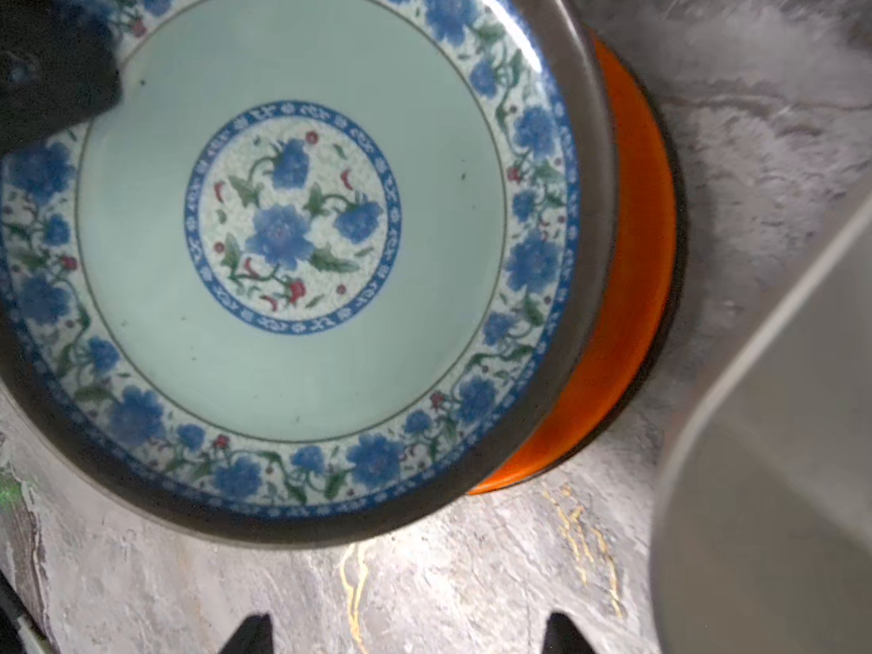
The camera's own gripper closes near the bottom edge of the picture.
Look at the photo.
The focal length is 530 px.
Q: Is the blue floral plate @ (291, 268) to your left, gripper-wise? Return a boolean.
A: True
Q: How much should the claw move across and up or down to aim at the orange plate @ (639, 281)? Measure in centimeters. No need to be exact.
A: Right by 7 cm, up by 3 cm.
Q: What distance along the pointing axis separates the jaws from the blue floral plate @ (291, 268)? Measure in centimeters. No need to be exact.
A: About 7 cm.
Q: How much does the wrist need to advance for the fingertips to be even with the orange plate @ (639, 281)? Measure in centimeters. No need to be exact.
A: About 8 cm.
